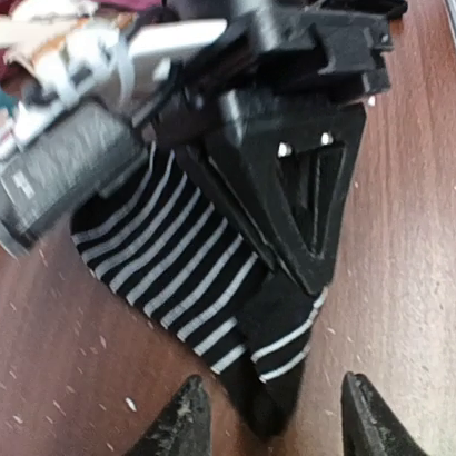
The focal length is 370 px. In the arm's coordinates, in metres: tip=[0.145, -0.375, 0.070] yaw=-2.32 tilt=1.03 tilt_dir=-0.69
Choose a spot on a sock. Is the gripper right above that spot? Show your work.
Sock: pixel (156, 241)
Spot straight below the gripper: (289, 401)
Error right in the image ≈ -0.066 m
Error up in the image ≈ 0.075 m
Image right, in the arm's axes = (cos(yaw), sin(yaw)) = (cos(-2.32), sin(-2.32)) = (-0.681, -0.732)
Image up, in the arm's axes = (-sin(yaw), cos(yaw)) = (0.732, -0.681)
Move = error right × image right + error up × image up = -0.066 × (-0.681, -0.732) + 0.075 × (0.732, -0.681) = (0.100, -0.003) m
Target = tip + move = (0.145, -0.375) + (0.100, -0.003) = (0.245, -0.378) m
Distance to move = √(0.100² + (-0.003)²) = 0.100 m
Lined up (within 0.02 m)? 0.100 ≥ 0.02, so no
